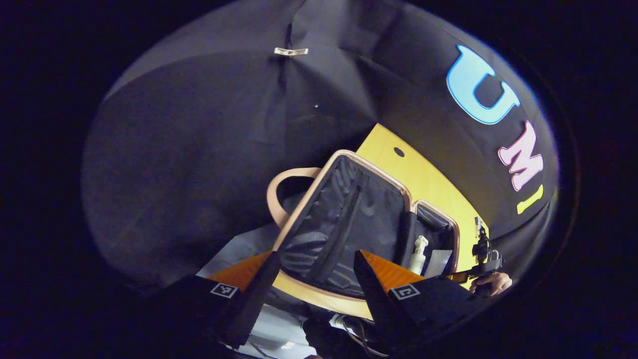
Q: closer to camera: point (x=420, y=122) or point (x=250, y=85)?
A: point (x=250, y=85)
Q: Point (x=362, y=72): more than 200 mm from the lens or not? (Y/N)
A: Y
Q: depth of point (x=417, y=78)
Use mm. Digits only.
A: 339
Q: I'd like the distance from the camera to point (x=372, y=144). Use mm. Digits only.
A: 550
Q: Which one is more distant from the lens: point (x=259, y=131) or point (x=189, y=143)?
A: point (x=259, y=131)
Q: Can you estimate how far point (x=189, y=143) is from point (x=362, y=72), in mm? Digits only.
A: 603
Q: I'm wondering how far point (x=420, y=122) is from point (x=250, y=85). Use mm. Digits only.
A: 603
